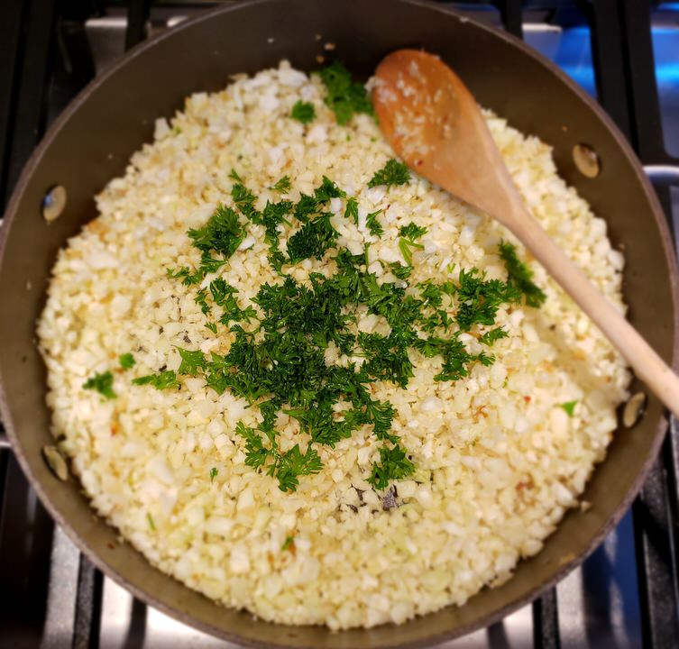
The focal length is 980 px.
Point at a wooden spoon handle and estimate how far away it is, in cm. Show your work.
Location: (600, 311)
Edges: (517, 219), (677, 415)
Size in pixels = √((677 - 517)² + (415 - 219)²) = 253 px
True size ≈ 11.2 cm
Depth = focal length · true size / size in pixels = 980 · 11.2 / 253 = 43.4 cm
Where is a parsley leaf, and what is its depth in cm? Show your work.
Location: (344, 93)
Edges: (327, 66), (356, 112)
Size in pixels = √((356 - 327)² + (112 - 66)²) = 54 px
True size ≈ 2.8 cm
Depth = focal length · true size / size in pixels = 980 · 2.8 / 54 = 50.8 cm
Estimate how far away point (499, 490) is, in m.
0.447
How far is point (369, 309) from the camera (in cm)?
40.1
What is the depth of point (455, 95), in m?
0.469
